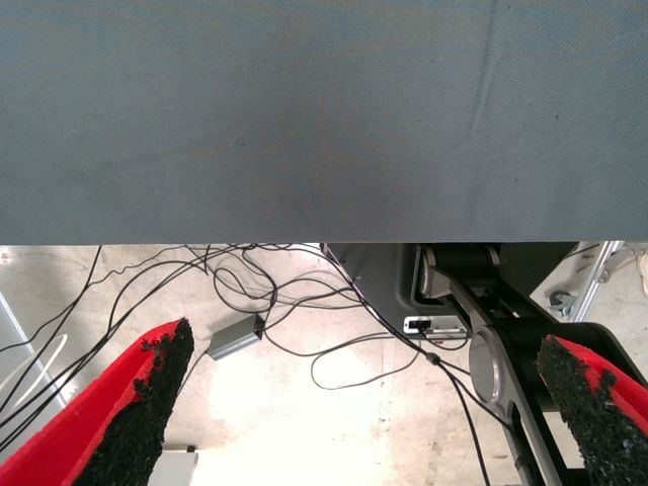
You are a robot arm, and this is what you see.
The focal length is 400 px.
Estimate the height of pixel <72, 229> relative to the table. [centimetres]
0.0 cm
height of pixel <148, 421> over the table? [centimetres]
17.1 cm
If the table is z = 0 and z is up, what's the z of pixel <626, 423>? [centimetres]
17.5 cm
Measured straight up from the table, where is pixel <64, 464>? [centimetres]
18.3 cm
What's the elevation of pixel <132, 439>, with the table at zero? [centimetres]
17.6 cm
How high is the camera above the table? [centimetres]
21.7 cm
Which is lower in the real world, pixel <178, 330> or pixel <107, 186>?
pixel <107, 186>
